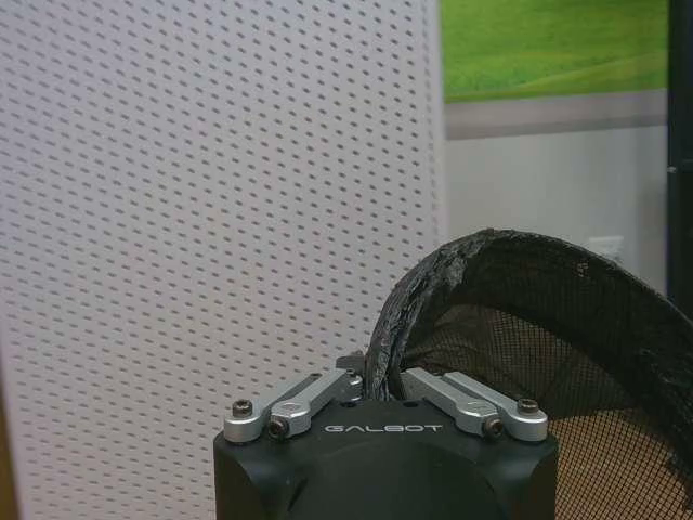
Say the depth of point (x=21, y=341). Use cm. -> 48.3cm or so.
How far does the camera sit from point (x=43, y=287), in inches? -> Close to 18.8in.
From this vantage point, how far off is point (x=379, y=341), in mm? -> I'd say 190mm.
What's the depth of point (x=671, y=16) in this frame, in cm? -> The camera is 85.1cm from point (x=671, y=16).
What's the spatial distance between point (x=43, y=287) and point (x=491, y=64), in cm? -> Just about 96.4cm.
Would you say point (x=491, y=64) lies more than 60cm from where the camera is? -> Yes
